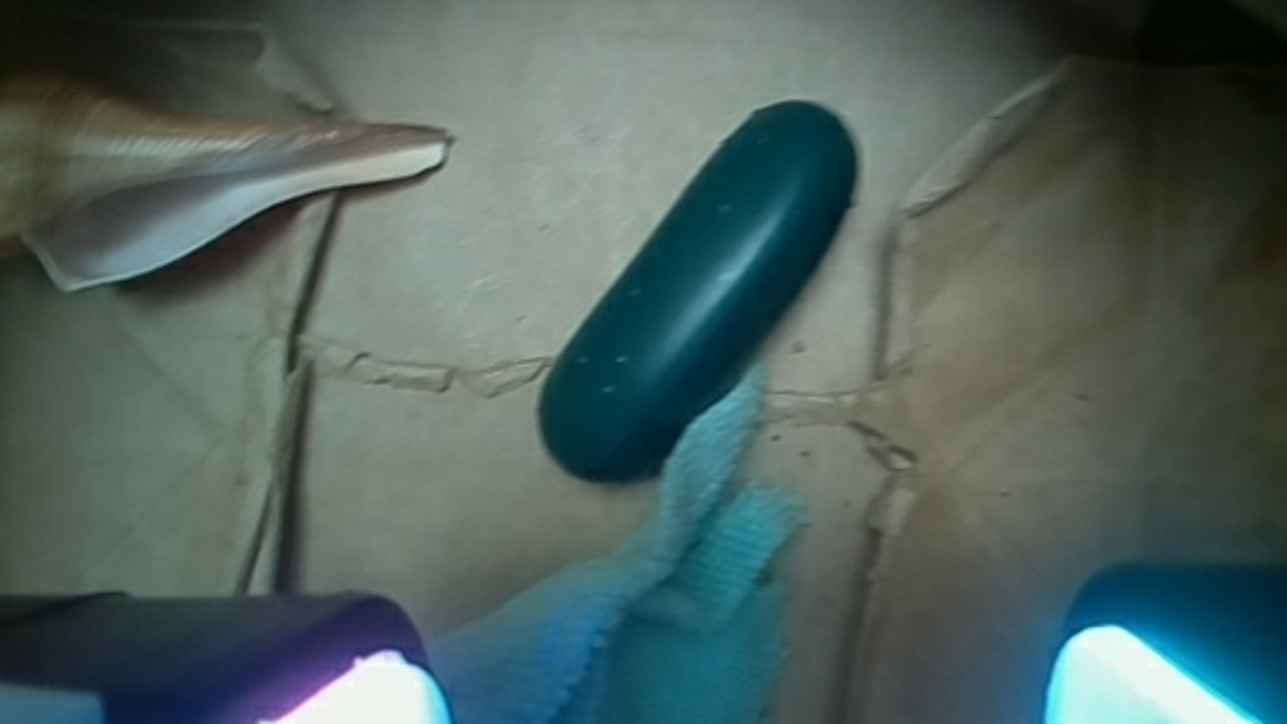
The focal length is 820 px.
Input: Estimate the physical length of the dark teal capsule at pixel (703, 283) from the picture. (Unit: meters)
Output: 0.072
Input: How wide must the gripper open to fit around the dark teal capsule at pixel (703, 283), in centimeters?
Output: 2.4
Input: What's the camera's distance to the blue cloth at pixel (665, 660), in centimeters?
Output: 13.4
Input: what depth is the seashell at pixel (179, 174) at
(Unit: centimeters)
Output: 12.3
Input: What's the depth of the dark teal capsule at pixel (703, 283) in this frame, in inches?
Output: 5.0
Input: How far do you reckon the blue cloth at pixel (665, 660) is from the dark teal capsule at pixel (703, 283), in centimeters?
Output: 6.2
